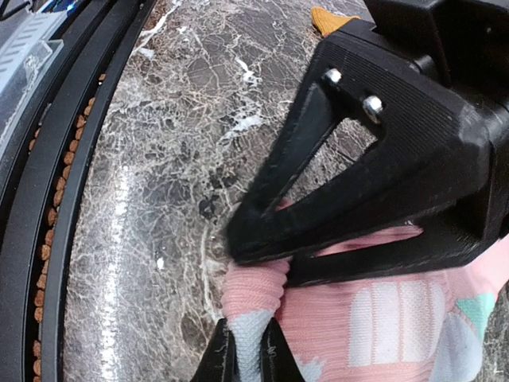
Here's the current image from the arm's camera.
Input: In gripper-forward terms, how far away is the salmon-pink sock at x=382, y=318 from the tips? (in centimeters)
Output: 0.9 centimeters from the fingertips.
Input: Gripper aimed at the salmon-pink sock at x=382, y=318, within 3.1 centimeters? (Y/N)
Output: N
